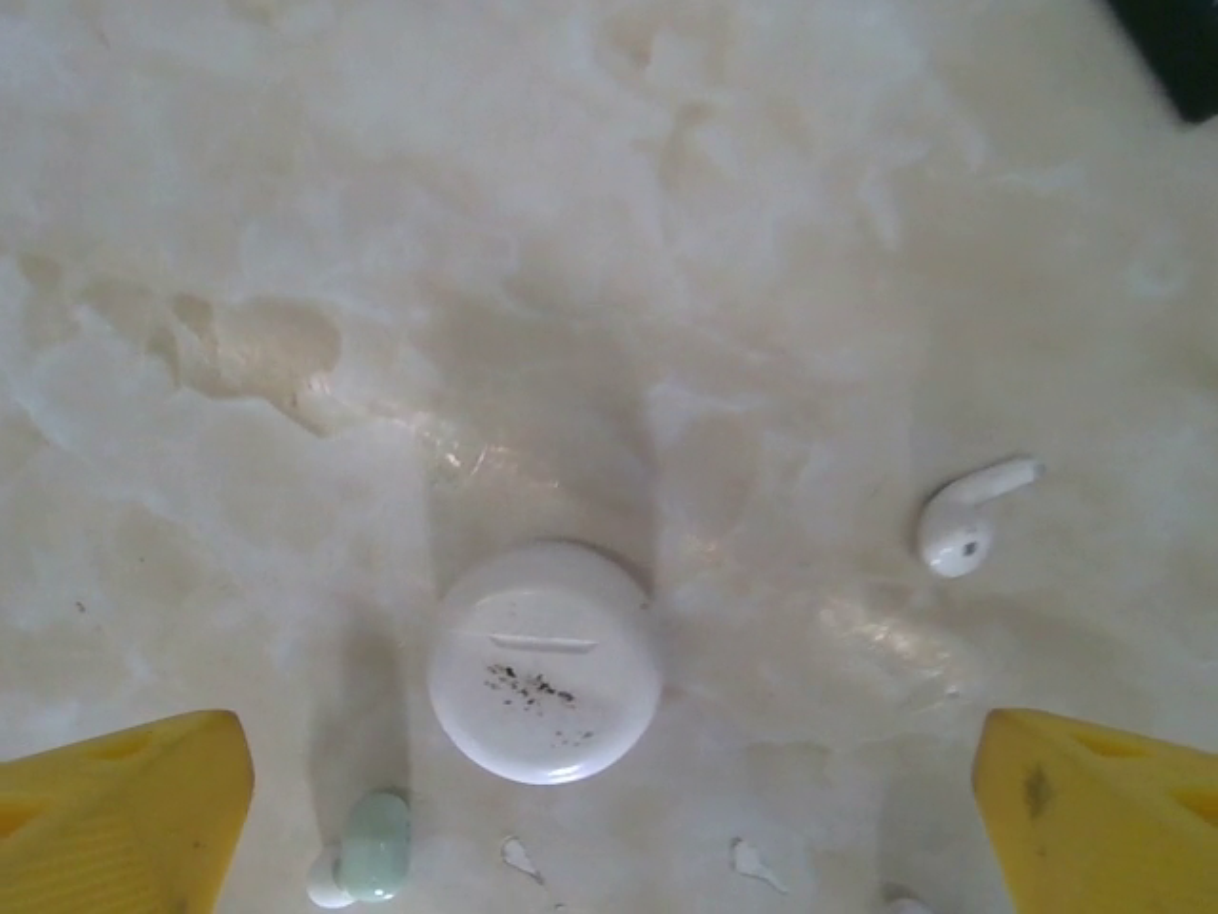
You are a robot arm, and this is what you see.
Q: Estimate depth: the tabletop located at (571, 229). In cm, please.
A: Depth: 16.8 centimeters.
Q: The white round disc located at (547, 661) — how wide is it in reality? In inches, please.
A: Maybe 1.8 inches.
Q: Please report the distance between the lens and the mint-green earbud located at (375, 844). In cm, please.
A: I'd estimate 15.6 centimeters.
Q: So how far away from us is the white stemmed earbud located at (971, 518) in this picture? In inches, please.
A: Approximately 6.3 inches.
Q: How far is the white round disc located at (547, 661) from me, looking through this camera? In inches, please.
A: It's about 5.8 inches away.
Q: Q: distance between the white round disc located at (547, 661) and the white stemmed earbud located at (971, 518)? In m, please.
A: Approximately 0.095 meters.
